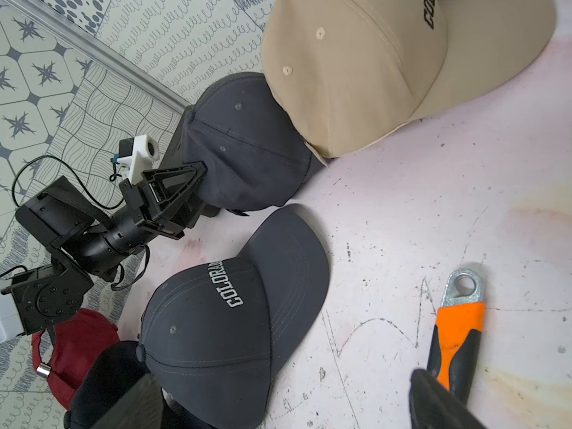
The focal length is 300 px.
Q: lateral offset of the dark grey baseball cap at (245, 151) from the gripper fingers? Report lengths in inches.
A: Should be 1.7 inches left.
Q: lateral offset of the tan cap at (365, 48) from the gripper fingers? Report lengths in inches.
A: Should be 2.6 inches right.
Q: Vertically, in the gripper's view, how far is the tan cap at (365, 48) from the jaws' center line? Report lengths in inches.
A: I'd say 3.7 inches up.
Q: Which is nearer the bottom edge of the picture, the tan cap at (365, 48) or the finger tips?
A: The finger tips are nearer the bottom of the picture than the tan cap at (365, 48).
